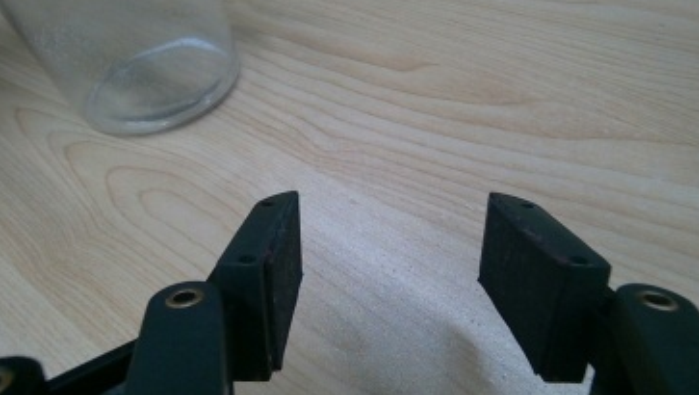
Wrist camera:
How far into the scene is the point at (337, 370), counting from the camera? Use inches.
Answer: 4.4
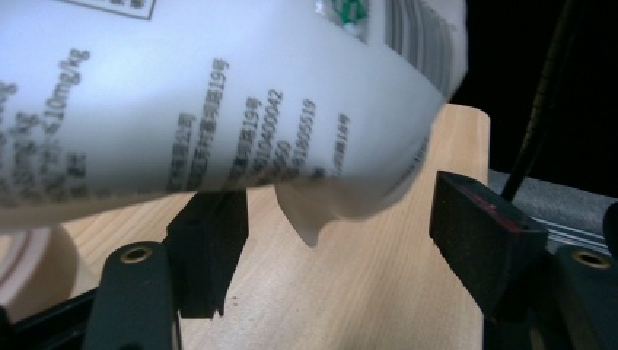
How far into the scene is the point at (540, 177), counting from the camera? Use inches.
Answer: 38.9
